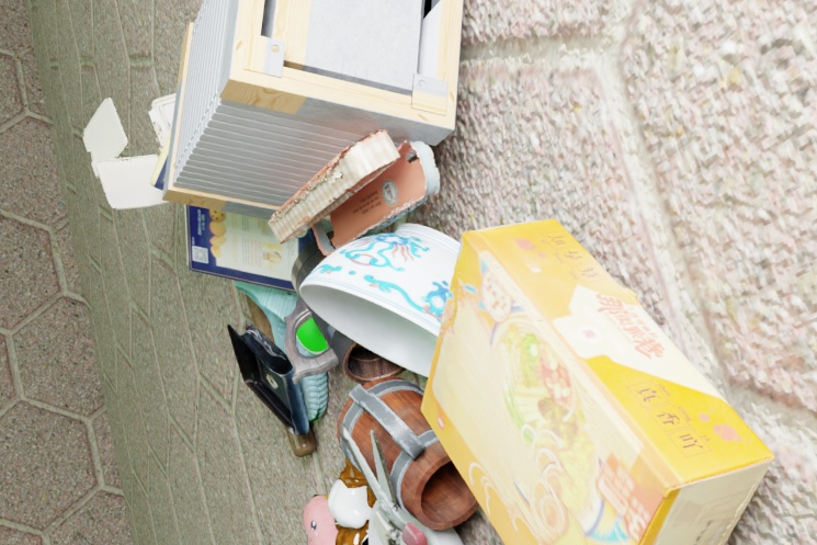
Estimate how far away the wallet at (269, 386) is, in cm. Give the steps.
Endpoints: (253, 325), (296, 434)
Real span ≈ 12.0 cm
Span in pixels = sqrt((296 - 253)^2 + (434 - 325)^2) = 117 px
Focal length ≈ 1010 px
Distance from the camera = focal length * real span / span in pixels = 1010 * 12.0 / 117 = 103.6 cm
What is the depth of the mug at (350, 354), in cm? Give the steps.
Endpoints: (301, 246), (384, 381)
Real span ≈ 13.0 cm
Span in pixels = sqrt((384 - 301)^2 + (381 - 246)^2) = 158 px
Distance from the camera = focal length * real span / span in pixels = 1010 * 13.0 / 158 = 83.1 cm
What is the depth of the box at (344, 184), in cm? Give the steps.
Endpoints: (276, 238), (430, 146)
Real span ≈ 12.4 cm
Span in pixels = sqrt((430 - 276)^2 + (238 - 146)^2) = 179 px
Distance from the camera = focal length * real span / span in pixels = 1010 * 12.4 / 179 = 70.0 cm
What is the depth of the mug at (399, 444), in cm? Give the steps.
Endpoints: (374, 383), (445, 530)
Real span ≈ 12.3 cm
Span in pixels = sqrt((445 - 374)^2 + (530 - 383)^2) = 163 px
Distance from the camera = focal length * real span / span in pixels = 1010 * 12.3 / 163 = 76.2 cm
